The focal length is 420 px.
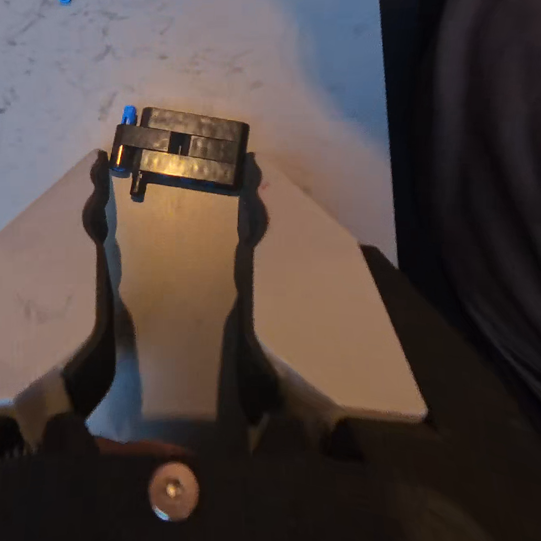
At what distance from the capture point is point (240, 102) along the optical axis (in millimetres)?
152

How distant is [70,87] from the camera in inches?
5.44

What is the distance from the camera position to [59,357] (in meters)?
0.067

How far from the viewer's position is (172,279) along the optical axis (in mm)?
143

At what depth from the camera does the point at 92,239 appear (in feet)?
0.287

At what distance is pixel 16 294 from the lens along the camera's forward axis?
7.4 centimetres

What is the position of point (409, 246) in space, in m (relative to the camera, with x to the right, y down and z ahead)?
(0.079, -0.018, 0.280)

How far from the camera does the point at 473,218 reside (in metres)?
0.252

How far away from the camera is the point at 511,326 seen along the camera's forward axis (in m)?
0.252

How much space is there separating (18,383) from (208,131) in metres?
0.106

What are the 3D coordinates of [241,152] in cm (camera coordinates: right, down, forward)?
(-1.1, -4.2, 14.5)

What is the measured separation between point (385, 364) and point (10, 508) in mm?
57

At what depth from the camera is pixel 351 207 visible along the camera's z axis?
159mm

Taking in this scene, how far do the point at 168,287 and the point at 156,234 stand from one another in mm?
19

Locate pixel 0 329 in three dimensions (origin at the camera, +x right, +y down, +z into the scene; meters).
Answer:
(-0.047, 0.011, 0.068)
